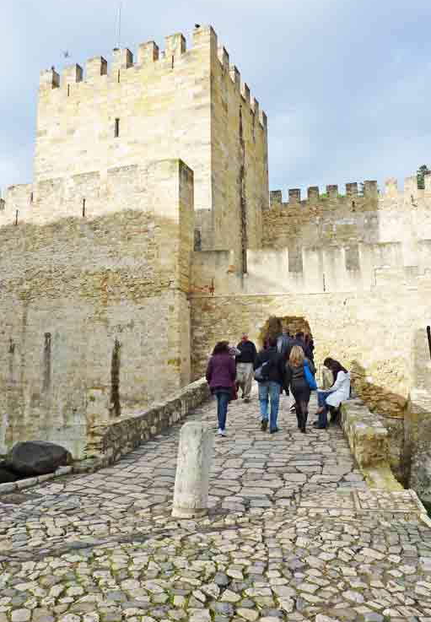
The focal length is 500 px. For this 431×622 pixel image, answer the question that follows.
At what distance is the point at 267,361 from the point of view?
7671 mm

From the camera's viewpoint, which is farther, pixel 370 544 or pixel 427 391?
pixel 427 391

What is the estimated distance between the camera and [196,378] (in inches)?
478

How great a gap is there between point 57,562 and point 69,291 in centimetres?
1015

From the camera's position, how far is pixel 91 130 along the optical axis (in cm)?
1573

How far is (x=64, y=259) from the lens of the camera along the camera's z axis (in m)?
13.1

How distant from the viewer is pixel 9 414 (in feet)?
43.2

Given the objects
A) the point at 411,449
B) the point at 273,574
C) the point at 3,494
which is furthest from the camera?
the point at 411,449

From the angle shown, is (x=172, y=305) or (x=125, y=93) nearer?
(x=172, y=305)

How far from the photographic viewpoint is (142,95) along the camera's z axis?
49.6 feet

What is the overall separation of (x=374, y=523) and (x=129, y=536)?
2.01m

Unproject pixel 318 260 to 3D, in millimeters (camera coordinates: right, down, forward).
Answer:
(2433, -1198, 11713)

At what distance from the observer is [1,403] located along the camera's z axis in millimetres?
13390

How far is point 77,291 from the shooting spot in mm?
12774

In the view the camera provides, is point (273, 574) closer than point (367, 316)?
Yes

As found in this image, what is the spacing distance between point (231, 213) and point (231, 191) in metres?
0.74

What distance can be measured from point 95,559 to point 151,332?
8382 millimetres

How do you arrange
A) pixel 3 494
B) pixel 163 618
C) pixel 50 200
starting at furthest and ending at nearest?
pixel 50 200, pixel 3 494, pixel 163 618

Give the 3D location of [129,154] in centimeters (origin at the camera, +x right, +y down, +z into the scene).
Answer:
(-262, -478, 1506)

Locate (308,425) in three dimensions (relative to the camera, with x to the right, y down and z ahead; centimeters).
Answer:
(151, 187, 814)

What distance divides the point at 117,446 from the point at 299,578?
12.9 ft

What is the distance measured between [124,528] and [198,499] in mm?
701

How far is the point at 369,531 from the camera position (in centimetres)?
401
